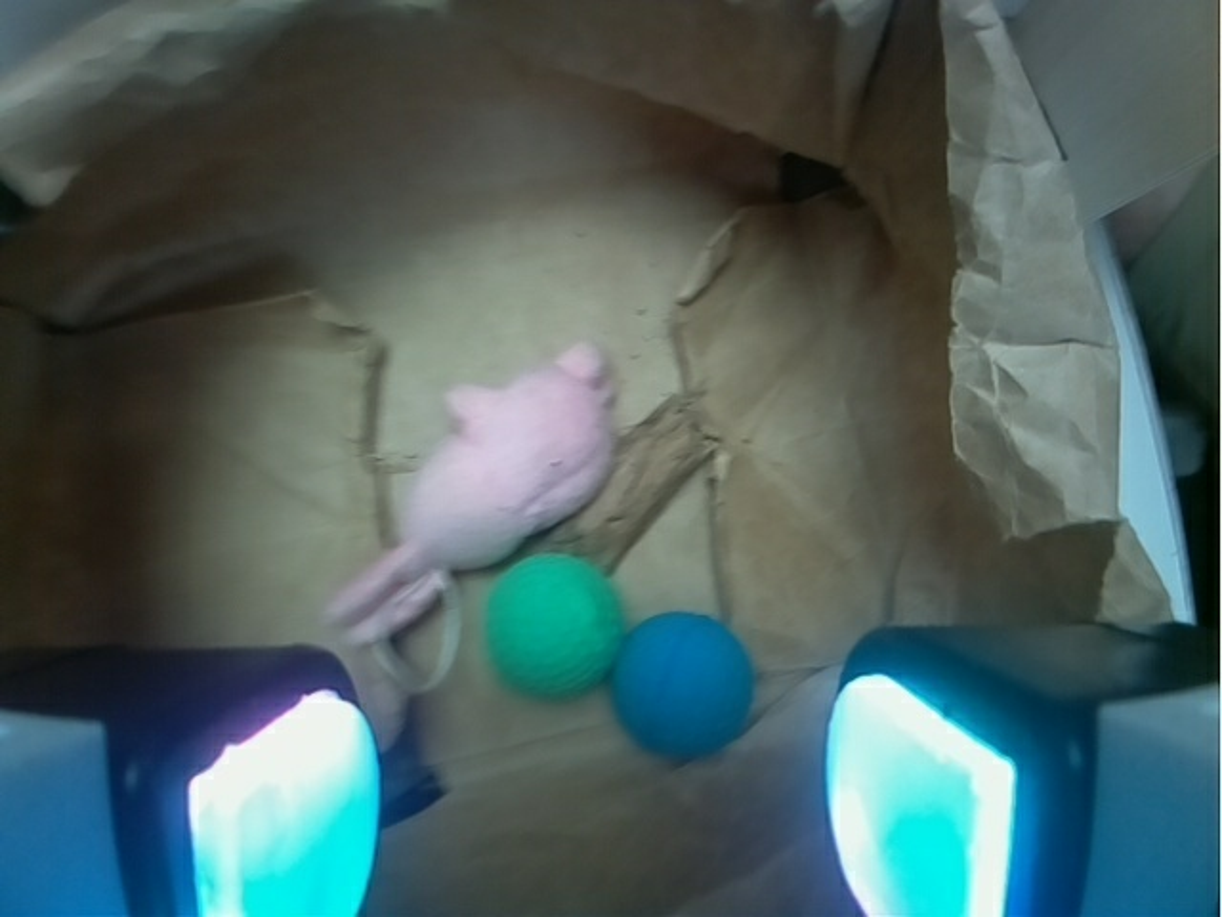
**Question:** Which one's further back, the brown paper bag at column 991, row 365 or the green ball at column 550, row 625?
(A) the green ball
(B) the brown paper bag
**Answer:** (A) the green ball

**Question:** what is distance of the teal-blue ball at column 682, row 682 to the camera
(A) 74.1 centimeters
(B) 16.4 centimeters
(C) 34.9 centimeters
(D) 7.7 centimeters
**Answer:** (B) 16.4 centimeters

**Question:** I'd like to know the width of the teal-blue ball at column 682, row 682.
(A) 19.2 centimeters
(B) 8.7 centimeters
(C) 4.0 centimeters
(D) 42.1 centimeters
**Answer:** (C) 4.0 centimeters

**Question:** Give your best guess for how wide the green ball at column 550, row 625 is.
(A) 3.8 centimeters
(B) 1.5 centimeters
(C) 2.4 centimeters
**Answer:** (A) 3.8 centimeters

